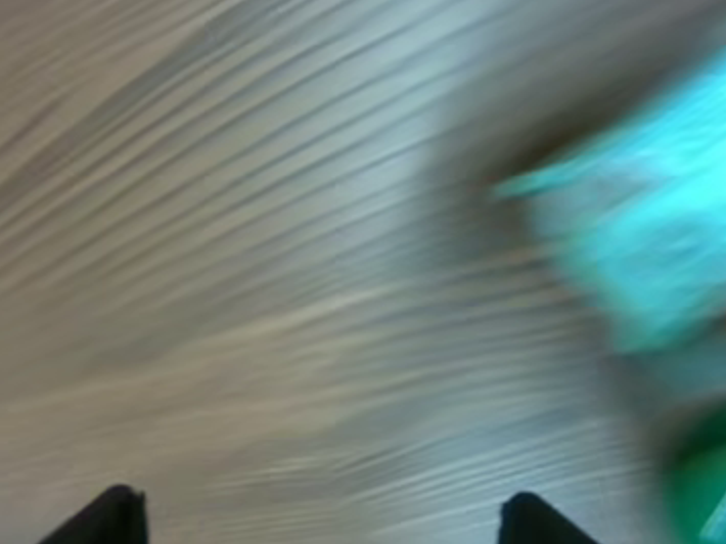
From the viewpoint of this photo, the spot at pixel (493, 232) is 25.6 centimeters away.
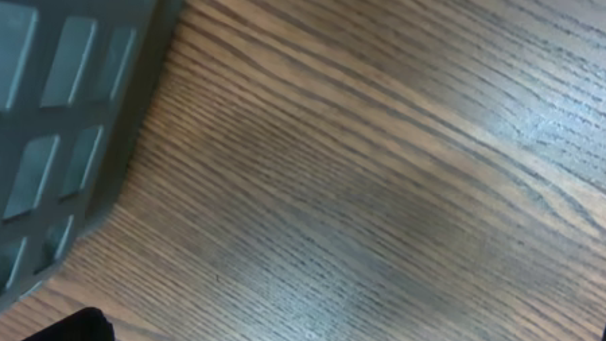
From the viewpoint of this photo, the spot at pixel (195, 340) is 22.3 centimeters away.
